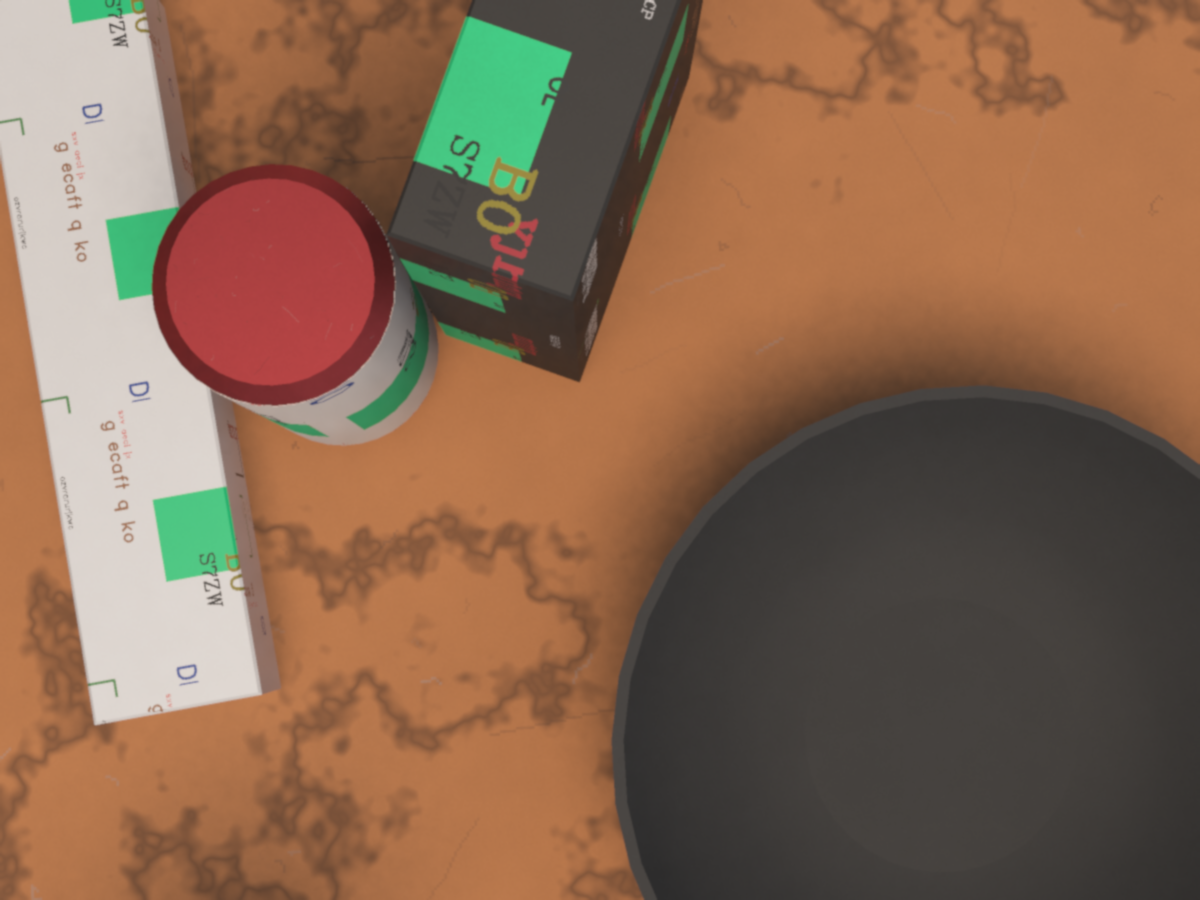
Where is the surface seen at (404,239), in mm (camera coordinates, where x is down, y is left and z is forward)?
(-42, 39, 419)

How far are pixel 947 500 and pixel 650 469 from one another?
3.24 inches

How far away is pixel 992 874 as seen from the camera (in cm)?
57.2

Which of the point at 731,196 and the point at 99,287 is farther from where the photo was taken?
the point at 731,196

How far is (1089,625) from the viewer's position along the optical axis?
0.574 m

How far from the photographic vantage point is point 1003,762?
57.5 centimetres

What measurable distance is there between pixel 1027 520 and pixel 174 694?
9.12 inches

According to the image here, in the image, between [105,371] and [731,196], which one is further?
[731,196]

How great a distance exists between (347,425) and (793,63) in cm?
17.0

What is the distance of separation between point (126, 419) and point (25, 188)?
0.067 meters

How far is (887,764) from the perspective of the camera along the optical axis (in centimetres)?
57.4

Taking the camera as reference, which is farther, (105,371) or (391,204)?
(391,204)

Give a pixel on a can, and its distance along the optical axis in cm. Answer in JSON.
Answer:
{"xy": [295, 305], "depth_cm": 45.2}

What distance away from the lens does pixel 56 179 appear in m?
0.554

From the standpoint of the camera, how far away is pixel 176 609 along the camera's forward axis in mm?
546

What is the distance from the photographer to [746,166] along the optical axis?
23.21 inches

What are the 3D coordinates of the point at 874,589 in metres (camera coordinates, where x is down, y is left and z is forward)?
(0.038, -0.075, 0.576)

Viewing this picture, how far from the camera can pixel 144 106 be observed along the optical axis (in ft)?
1.821
